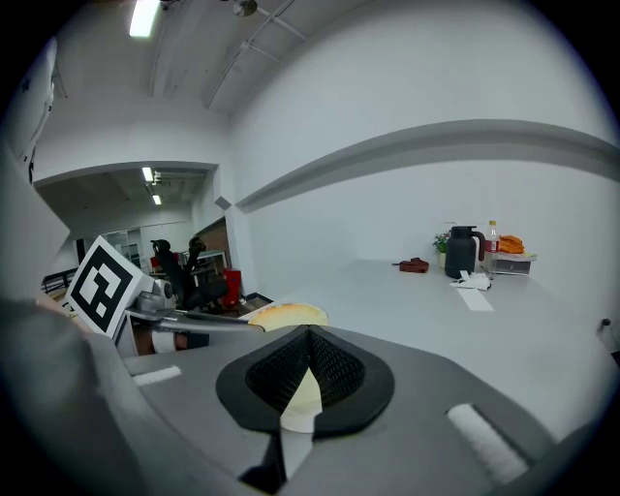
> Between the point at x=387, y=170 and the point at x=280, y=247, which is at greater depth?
the point at x=280, y=247
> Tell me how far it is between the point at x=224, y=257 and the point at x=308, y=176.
about 244 centimetres
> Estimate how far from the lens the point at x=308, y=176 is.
about 111 centimetres
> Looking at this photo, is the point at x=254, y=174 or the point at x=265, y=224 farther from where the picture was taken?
the point at x=265, y=224
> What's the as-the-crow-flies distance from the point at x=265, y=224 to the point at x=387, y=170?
about 129 centimetres
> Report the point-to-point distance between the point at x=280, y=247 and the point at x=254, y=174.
about 81 centimetres
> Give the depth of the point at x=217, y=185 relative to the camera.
about 170 centimetres
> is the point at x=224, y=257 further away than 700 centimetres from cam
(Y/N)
N
